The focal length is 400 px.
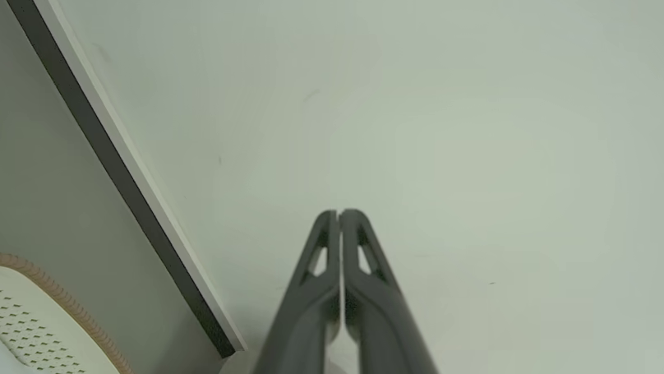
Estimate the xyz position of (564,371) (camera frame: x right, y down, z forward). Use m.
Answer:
(0.490, 0.391, 0.831)

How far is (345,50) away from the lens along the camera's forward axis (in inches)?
21.20

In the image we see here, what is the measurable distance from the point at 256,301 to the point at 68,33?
1.846 ft

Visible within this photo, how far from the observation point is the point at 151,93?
1.962 ft

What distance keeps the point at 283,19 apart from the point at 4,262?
0.407 m

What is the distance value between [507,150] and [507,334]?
412 millimetres

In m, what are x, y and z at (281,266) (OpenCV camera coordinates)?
(-0.095, 0.151, 0.756)

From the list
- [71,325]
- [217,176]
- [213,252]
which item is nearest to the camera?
[71,325]

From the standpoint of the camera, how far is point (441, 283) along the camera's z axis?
2.412 feet

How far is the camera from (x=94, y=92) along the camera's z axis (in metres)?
0.594

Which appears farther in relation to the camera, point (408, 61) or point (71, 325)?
point (408, 61)

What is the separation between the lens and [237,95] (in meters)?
0.586

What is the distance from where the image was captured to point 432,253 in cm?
70.3

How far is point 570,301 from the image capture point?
0.730 metres

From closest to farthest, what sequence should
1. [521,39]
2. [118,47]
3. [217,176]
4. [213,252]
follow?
[521,39] < [118,47] < [217,176] < [213,252]

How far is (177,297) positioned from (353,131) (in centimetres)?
50.5

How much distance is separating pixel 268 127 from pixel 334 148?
0.105 m

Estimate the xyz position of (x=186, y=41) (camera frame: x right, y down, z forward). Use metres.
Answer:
(-0.200, -0.201, 0.552)

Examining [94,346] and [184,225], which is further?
[184,225]

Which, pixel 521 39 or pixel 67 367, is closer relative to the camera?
pixel 67 367

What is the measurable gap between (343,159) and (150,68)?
1.020 feet

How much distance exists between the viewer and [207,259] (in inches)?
30.11

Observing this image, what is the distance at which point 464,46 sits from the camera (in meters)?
0.520
